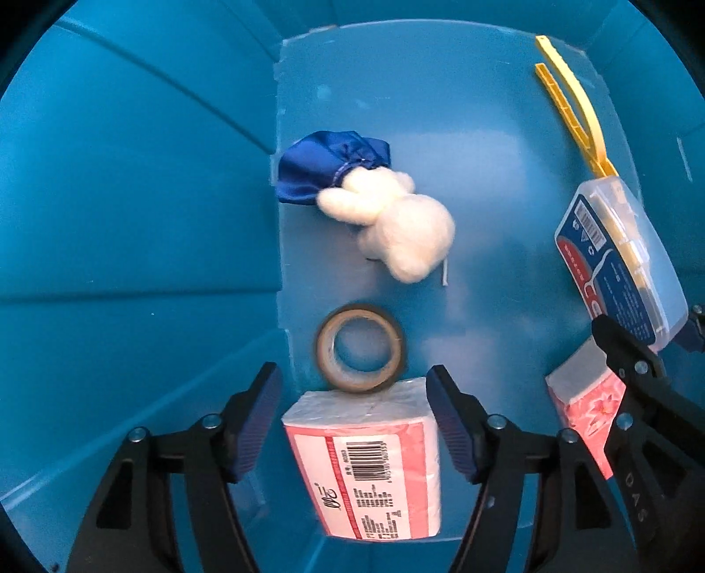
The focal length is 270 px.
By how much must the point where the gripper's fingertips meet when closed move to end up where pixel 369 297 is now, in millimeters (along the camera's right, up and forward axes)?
(11, 34, 45)

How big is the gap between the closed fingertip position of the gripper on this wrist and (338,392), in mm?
48

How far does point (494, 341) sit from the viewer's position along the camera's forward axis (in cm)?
16.0

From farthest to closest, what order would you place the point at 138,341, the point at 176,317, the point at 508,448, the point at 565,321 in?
1. the point at 565,321
2. the point at 176,317
3. the point at 138,341
4. the point at 508,448

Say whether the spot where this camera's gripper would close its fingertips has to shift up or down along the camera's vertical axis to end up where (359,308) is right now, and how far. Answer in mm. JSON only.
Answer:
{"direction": "up", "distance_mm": 28}

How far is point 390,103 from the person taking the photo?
0.539ft

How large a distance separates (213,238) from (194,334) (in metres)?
0.051

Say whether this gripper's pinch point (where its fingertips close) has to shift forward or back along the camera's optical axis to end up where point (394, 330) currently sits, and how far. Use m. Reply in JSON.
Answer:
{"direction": "forward", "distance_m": 0.024}

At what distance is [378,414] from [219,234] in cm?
12.9

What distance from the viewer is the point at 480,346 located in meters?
0.163

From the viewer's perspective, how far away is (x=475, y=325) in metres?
0.163

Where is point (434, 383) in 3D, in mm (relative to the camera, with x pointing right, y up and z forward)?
(34, -35, 103)

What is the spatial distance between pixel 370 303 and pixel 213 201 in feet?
0.375

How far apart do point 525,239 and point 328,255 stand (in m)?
0.134

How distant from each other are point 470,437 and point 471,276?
0.116m

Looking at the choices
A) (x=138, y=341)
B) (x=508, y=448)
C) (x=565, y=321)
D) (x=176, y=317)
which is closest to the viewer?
(x=508, y=448)

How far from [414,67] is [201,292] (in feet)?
0.735

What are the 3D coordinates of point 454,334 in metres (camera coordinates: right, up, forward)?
(0.066, -0.024, 0.167)

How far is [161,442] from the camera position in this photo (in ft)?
0.207

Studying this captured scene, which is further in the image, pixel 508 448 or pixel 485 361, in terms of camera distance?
pixel 485 361

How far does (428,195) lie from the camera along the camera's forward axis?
0.548ft

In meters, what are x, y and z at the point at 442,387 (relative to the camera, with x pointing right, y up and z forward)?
(0.034, -0.034, 0.095)

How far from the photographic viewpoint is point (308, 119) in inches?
7.01

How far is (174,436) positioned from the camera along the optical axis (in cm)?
6.7

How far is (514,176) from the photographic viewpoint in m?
0.151

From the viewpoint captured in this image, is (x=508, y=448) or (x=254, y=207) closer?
(x=508, y=448)

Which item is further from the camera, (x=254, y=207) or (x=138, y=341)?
(x=254, y=207)
